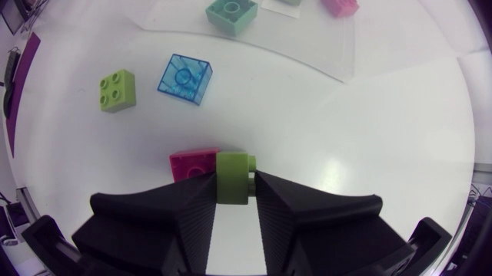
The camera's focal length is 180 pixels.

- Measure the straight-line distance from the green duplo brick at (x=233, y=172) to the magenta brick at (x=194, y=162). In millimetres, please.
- Approximately 27 millimeters.
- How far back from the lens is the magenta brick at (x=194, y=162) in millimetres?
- About 107 millimeters.
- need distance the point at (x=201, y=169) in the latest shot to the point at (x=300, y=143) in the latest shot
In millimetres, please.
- About 81 millimeters, straight-line.
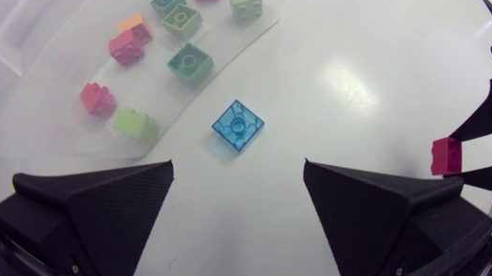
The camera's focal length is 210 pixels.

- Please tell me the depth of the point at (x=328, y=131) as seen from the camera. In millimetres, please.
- Around 192 millimeters.
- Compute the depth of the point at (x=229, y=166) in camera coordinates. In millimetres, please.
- 191 millimeters.
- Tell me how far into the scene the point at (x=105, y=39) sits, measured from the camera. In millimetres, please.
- I'd estimate 62 millimeters.
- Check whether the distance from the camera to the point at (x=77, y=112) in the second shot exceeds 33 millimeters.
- Yes.
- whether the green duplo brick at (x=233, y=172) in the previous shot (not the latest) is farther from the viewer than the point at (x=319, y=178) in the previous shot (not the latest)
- No.
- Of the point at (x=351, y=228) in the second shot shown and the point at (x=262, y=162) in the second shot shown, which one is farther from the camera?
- That would be the point at (x=262, y=162) in the second shot shown.
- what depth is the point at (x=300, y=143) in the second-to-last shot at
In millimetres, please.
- About 137 millimeters from the camera.
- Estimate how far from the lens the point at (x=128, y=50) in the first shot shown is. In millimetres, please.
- 145 millimeters or so.
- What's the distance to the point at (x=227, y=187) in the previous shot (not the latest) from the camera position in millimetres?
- The depth is 100 millimeters.
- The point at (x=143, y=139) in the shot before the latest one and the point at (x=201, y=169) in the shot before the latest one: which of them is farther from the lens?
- I'd go with the point at (x=143, y=139) in the shot before the latest one.
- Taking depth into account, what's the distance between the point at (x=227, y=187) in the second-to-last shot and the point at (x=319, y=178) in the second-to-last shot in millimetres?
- approx 84 millimeters
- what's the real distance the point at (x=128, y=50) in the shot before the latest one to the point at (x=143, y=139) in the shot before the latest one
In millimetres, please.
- About 100 millimeters, straight-line.
